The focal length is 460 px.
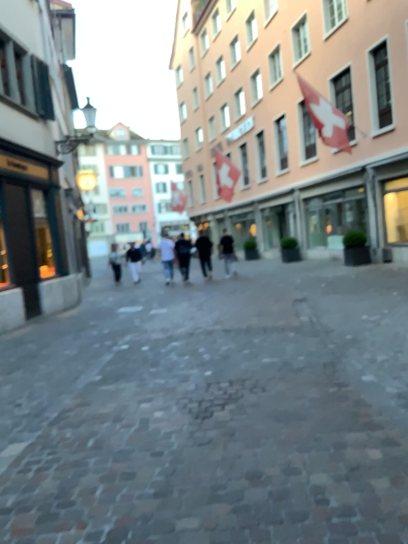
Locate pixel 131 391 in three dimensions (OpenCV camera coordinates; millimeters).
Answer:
(-637, 1116, 4090)

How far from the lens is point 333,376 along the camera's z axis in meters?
3.99

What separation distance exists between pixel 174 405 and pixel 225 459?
3.36 feet

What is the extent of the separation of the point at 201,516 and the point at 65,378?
2964mm

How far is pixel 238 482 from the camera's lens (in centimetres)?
239

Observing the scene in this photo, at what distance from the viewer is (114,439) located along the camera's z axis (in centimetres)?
309

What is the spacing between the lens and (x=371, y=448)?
266 centimetres

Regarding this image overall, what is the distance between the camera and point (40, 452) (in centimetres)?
304

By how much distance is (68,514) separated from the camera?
7.42 feet

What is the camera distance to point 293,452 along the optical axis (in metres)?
2.66

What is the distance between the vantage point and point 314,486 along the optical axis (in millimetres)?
2289

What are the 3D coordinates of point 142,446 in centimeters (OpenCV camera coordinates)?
(-39, 116, 294)

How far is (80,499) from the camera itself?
238 centimetres

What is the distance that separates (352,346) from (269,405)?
165 centimetres

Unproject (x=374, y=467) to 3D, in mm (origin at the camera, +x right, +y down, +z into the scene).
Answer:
(911, 1074, 2441)
